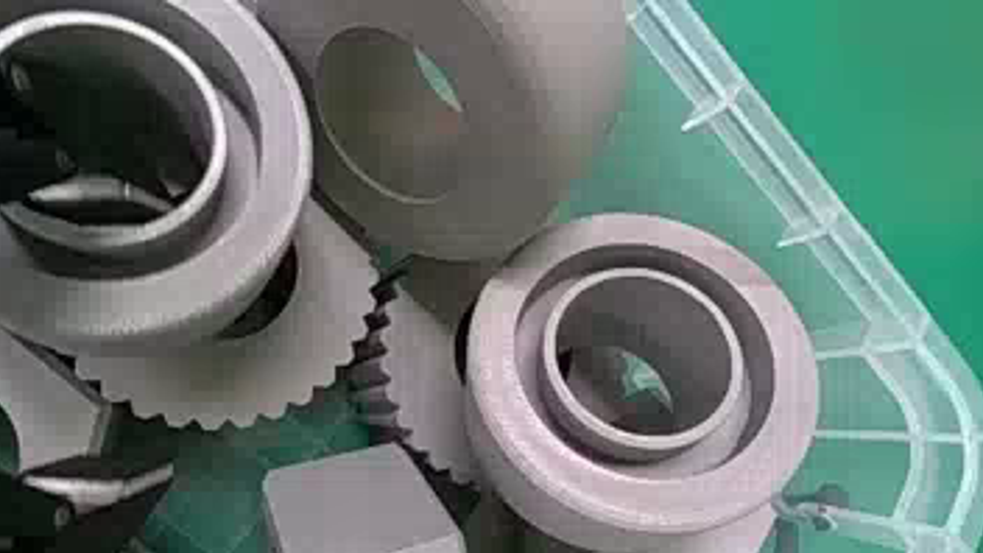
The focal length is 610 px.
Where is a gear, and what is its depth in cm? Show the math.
Position in the image: (230, 381)
Opposite edges: (141, 415), (370, 260)
Size in pixels = sqrt((370 - 141)^2 + (415 - 260)^2) = 277 px
True size ≈ 8.9 cm
Distance from the camera = focal length * true size / size in pixels = 610 * 8.9 / 277 = 19.6 cm
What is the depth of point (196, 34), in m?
0.16
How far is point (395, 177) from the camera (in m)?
0.19
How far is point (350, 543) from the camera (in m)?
0.17
